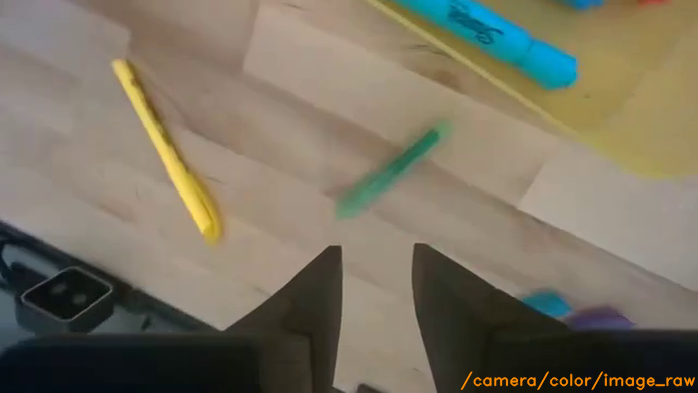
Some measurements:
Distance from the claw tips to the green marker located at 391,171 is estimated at 12.1cm.
